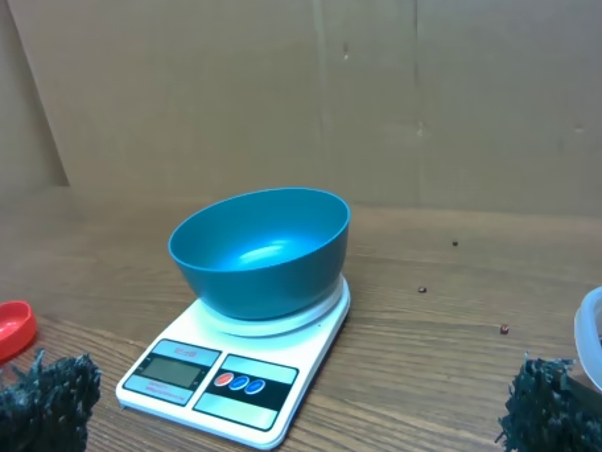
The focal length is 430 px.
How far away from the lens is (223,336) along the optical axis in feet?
1.257

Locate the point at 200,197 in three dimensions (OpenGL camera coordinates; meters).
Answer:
(-0.191, 0.054, -0.817)

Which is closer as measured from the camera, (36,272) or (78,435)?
(78,435)

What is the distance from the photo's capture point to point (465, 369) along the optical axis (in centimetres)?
34.0

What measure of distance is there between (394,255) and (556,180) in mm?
234

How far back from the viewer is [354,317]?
1.375 feet

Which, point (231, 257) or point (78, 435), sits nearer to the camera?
point (78, 435)

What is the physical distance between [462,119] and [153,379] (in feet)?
1.554

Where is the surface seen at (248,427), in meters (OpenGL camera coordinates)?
(-0.036, -0.141, -0.301)

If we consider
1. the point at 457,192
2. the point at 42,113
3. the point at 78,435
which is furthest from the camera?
the point at 42,113

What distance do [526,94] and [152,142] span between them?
0.639 m

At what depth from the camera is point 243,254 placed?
0.470 meters

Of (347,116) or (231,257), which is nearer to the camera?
(231,257)

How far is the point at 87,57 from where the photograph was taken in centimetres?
80.4

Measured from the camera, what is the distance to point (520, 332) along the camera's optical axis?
1.206ft

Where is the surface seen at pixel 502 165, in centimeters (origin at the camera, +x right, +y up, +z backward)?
(26.7, 8.0, -56.1)

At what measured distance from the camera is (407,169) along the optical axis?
2.042 feet

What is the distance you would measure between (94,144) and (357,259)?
26.21 inches

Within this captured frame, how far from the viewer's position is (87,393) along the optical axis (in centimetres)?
8.8

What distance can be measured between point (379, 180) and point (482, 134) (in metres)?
0.160

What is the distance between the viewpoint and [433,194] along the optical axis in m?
0.621

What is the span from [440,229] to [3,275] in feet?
2.040

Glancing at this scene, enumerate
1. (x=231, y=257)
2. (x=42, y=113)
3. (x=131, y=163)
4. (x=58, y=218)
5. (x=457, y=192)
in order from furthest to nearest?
(x=42, y=113)
(x=131, y=163)
(x=58, y=218)
(x=457, y=192)
(x=231, y=257)
